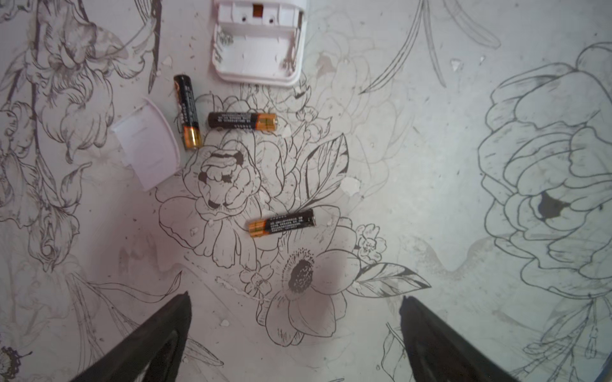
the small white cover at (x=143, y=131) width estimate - 4.0 cm
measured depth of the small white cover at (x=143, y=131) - 14.9 cm
